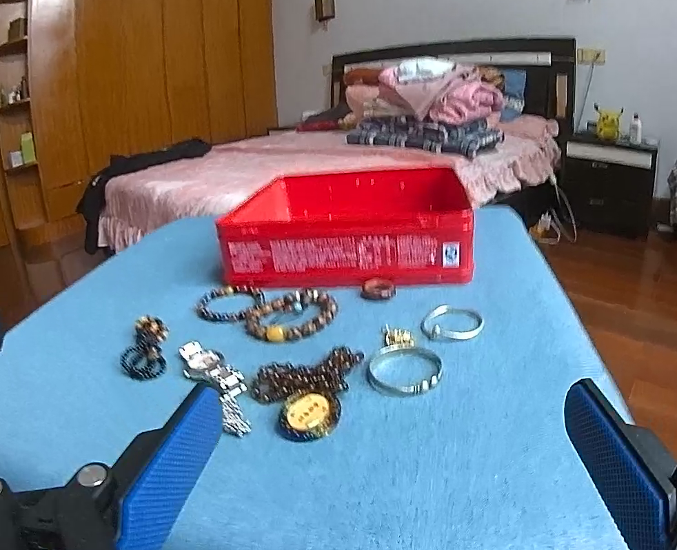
From the viewpoint of this photo, pixel (619, 147) is 5.3 feet away.
From where the picture was taken, pixel (654, 234) is about 5.7 feet away.
In this photo, of pixel (124, 464) and pixel (218, 81), the one closer to the camera is pixel (124, 464).
The depth of pixel (374, 132) is 5.5 feet.
Pixel (408, 67) appears at a camera distance of 4.9 feet.
